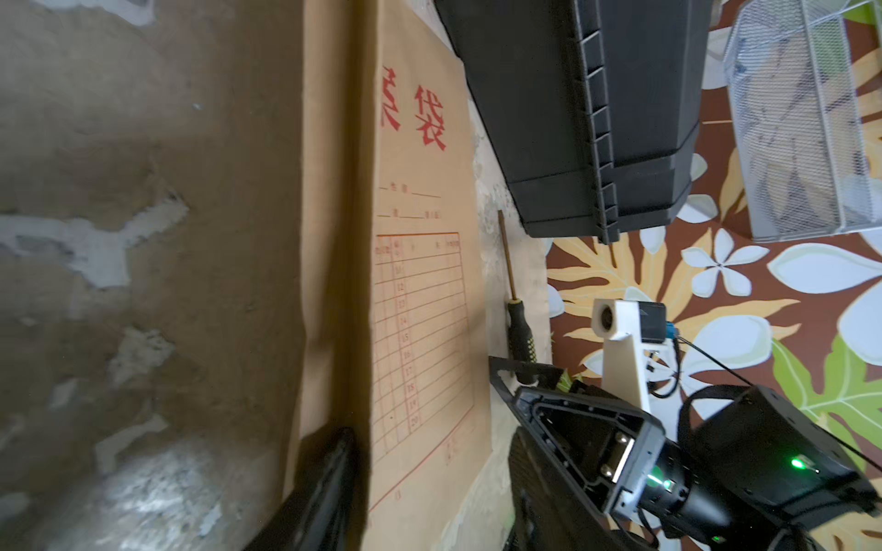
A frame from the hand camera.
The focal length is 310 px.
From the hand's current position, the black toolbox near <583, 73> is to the right.
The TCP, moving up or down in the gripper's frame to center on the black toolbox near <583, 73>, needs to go 0.108 metres up.
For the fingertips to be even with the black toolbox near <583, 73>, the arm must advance 0.221 metres.
